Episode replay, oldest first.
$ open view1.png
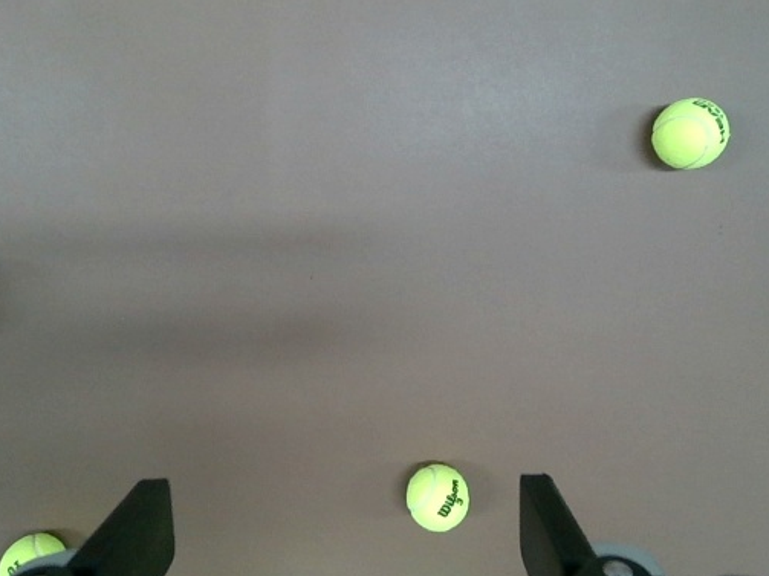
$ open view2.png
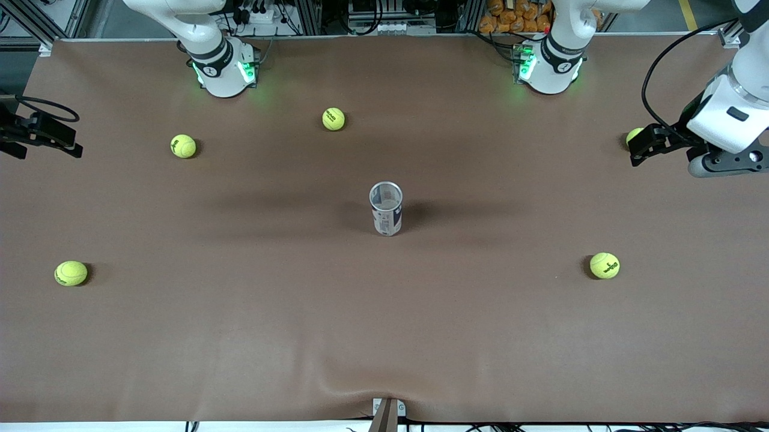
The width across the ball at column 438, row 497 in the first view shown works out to 68mm.
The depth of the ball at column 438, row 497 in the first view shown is 618mm.
